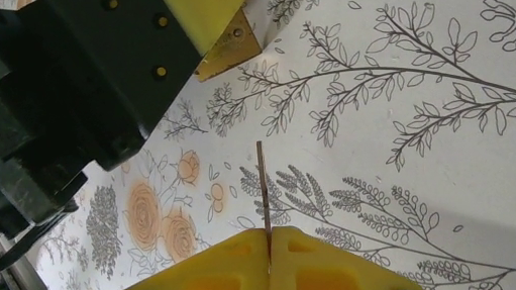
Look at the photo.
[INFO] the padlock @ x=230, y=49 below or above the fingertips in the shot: above
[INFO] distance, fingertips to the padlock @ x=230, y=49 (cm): 10
